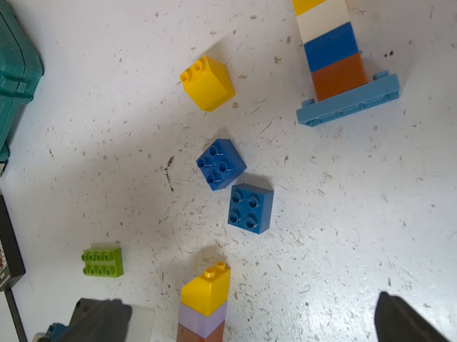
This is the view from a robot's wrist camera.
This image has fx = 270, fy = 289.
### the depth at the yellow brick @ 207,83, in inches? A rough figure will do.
9 inches

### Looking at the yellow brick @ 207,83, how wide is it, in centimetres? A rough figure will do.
4 centimetres

